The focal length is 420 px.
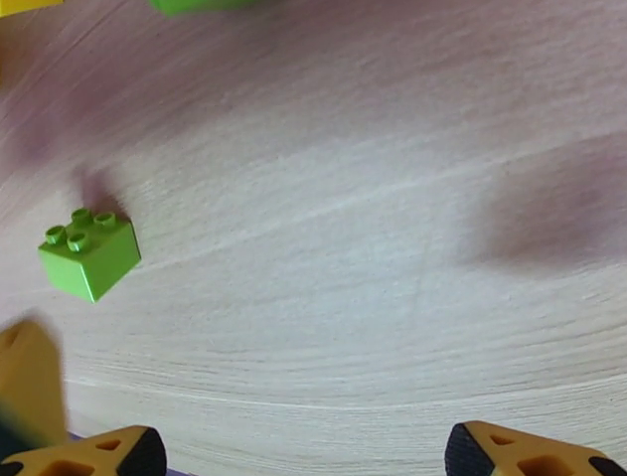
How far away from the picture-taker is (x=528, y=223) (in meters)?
0.105

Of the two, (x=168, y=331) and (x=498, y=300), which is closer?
(x=498, y=300)

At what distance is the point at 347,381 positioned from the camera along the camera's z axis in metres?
0.160

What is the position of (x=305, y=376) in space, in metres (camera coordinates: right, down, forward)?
(-0.003, 0.057, 0.168)

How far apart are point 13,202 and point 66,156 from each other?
0.074 m

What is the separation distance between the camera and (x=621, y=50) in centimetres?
7.2

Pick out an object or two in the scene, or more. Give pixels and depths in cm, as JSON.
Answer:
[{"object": "green lego", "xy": [88, 253], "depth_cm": 13.7}]

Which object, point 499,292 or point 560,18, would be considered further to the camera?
point 499,292

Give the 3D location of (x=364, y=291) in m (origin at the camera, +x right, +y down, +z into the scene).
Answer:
(0.017, 0.017, 0.135)

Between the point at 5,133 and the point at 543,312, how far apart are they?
0.248 m

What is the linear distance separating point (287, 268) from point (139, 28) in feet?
0.315

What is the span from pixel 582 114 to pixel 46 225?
23.2 cm

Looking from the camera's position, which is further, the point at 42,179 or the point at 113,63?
the point at 42,179

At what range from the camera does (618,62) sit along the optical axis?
74mm

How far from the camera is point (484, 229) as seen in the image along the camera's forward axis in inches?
4.36

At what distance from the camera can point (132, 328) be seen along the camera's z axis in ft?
0.651

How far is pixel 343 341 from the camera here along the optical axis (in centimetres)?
15.0

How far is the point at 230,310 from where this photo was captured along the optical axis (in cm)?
16.3
